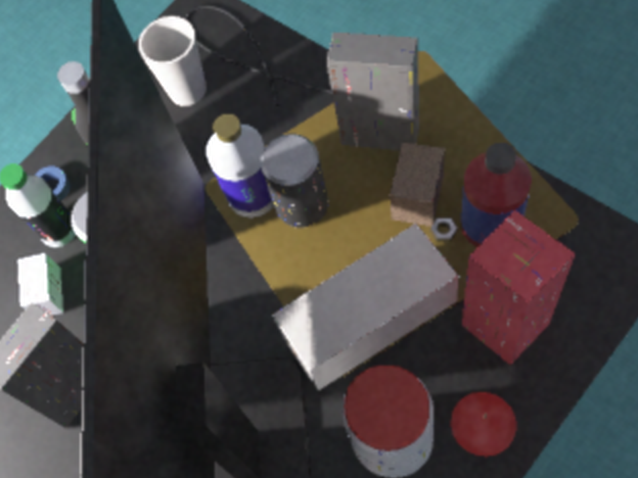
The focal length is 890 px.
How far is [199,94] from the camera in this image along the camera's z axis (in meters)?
1.19

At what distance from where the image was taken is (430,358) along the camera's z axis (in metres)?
1.02

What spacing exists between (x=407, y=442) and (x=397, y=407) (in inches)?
1.32

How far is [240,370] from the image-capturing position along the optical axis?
103.1cm

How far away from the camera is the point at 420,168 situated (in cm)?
104.7

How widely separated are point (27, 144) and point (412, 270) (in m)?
1.38

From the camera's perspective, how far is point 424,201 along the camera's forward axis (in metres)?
1.03

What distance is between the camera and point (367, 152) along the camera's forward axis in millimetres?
1138

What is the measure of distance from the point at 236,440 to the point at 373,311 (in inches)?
8.25

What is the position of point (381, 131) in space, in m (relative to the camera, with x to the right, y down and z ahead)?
(0.075, -0.130, 1.099)

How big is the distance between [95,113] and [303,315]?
1.345 feet

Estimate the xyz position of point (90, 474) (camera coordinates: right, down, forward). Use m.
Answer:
(-0.136, 0.142, 0.523)

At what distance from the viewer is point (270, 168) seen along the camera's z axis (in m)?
1.00

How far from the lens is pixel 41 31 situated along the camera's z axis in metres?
2.21
